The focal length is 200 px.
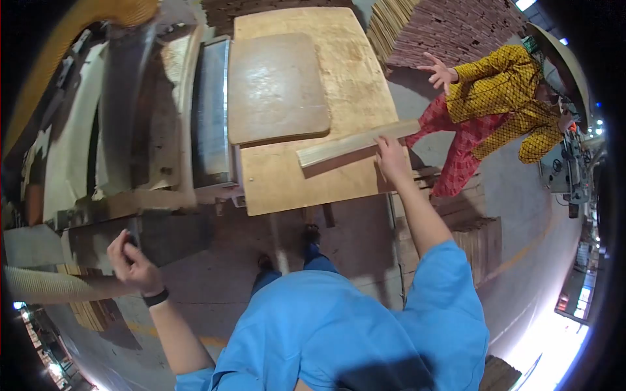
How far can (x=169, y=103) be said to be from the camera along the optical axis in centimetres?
45.5

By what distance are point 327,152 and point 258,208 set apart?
0.283m

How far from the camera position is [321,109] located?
2.090 ft

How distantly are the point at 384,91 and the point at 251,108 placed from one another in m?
0.522

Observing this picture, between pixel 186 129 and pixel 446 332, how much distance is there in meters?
0.746

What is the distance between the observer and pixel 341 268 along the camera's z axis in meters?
1.473

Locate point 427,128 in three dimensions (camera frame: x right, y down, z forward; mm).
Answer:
(701, -453, 956)

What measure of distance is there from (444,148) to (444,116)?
909mm

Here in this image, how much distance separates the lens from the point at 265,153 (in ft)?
2.101

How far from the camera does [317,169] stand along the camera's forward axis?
64.7 centimetres

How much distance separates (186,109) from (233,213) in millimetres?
959

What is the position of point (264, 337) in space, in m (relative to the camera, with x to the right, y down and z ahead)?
(-0.068, 0.208, 0.261)

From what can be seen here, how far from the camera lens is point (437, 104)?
2.512ft

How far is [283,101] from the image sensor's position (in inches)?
24.58

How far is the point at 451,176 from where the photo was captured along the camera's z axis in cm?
89.4

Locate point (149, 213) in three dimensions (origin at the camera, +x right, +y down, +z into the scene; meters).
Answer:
(-0.310, 0.014, 0.306)

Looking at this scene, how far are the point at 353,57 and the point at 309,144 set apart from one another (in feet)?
1.495

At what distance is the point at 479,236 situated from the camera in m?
1.205
